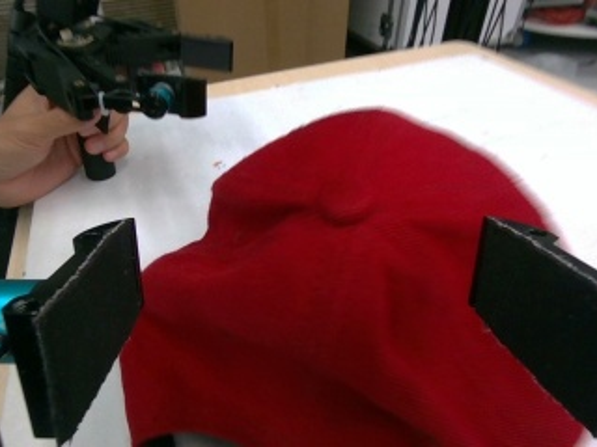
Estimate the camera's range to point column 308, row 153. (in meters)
0.145 m.
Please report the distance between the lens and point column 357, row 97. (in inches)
17.0 in.
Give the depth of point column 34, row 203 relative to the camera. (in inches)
11.7 in.
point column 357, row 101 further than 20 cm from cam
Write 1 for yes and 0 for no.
1
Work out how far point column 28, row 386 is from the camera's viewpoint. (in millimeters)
58 mm.
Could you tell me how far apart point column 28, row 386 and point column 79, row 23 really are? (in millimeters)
278 mm.
